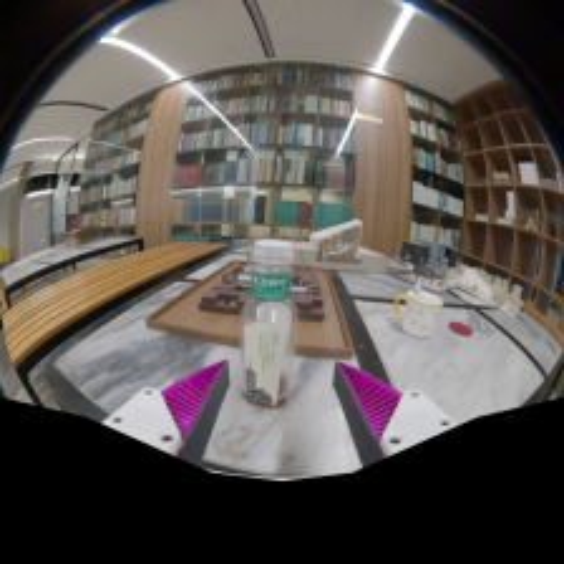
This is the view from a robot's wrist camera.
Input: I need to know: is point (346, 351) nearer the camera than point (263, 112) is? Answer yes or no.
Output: yes
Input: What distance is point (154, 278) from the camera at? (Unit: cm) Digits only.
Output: 104.8
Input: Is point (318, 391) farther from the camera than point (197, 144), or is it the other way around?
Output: point (197, 144)
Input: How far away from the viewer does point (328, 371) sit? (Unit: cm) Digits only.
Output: 33.8
